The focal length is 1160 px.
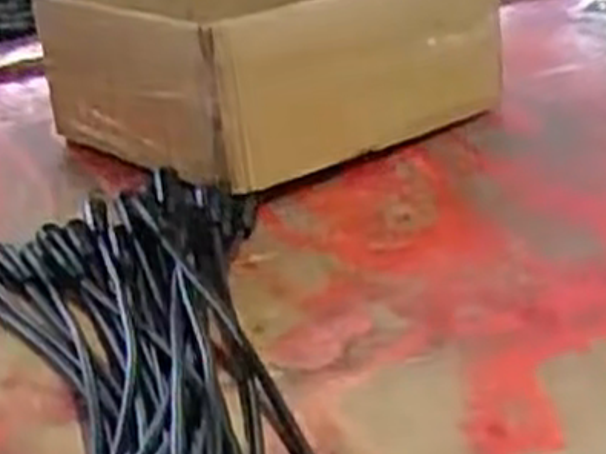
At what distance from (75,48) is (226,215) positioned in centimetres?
29.5

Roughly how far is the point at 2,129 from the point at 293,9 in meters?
0.52

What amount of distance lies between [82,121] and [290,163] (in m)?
0.24

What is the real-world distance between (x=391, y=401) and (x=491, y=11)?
0.64m

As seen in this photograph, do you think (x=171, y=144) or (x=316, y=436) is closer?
(x=316, y=436)

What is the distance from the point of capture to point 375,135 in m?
1.27

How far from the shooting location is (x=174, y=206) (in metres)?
1.08

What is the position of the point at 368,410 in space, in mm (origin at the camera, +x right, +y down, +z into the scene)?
(45, 124, 789)

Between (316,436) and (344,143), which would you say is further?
(344,143)

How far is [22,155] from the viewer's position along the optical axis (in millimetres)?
1401

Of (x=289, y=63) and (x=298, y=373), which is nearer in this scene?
(x=298, y=373)

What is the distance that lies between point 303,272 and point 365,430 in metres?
0.26

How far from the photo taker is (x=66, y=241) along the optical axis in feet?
3.43

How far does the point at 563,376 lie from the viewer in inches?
31.64

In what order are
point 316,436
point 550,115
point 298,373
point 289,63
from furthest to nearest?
point 550,115 → point 289,63 → point 298,373 → point 316,436

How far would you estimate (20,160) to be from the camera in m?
1.40

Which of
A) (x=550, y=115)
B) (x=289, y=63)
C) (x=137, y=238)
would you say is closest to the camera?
(x=137, y=238)

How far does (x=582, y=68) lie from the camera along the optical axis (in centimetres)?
149.8

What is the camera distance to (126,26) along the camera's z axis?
3.796 ft

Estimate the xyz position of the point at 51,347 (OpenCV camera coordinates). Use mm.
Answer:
(-198, 95, 915)

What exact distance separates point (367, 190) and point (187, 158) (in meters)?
0.19

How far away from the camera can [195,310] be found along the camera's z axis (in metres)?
0.91

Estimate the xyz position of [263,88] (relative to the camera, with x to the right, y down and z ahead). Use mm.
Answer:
(-41, -143, 1191)
